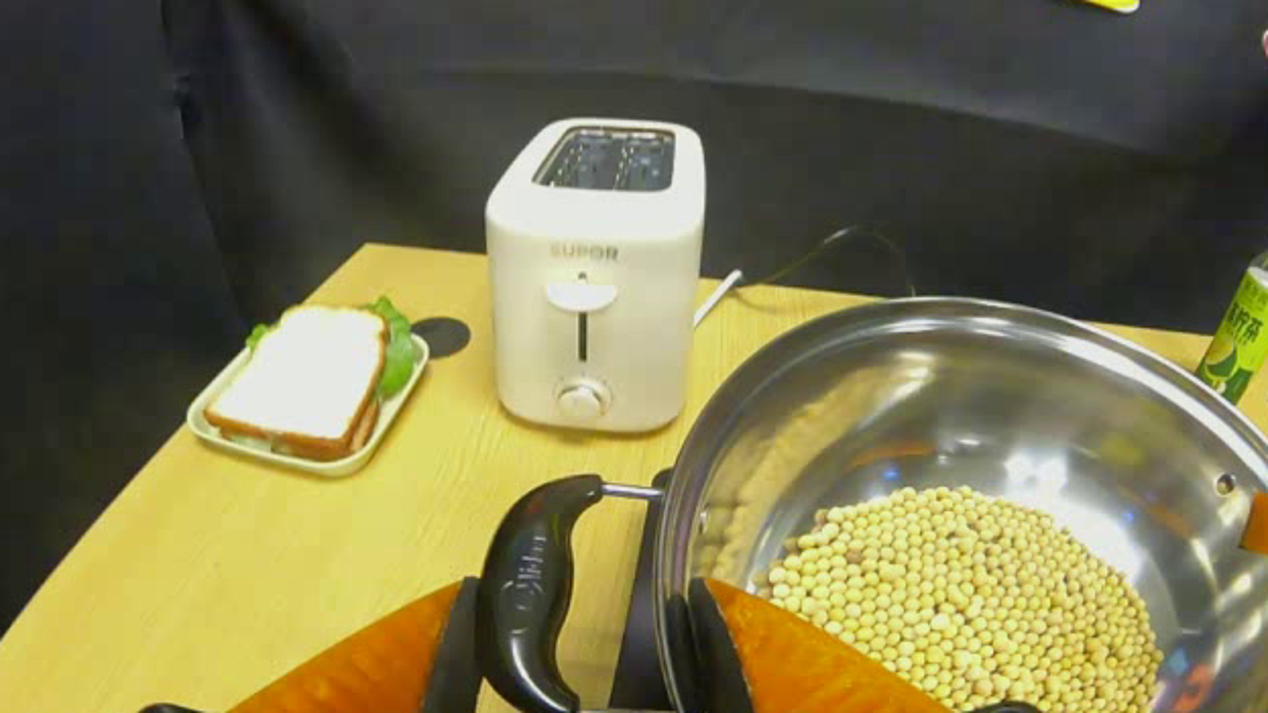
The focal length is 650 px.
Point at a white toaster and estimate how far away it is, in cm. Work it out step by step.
Location: (599, 192)
Opposite edges: (491, 267), (696, 280)
Size in the image = √((696 − 491)² + (280 − 267)²) = 205 px
True size ≈ 10.9 cm
Distance = focal length × true size ÷ size in the image = 650 × 10.9 ÷ 205 = 34.6 cm
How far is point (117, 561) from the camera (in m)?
0.250
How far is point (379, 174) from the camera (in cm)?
62.5
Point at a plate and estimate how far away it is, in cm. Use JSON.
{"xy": [247, 447], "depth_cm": 32.5}
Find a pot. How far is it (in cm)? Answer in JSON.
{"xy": [933, 390], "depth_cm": 24.0}
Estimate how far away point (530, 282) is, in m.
0.339
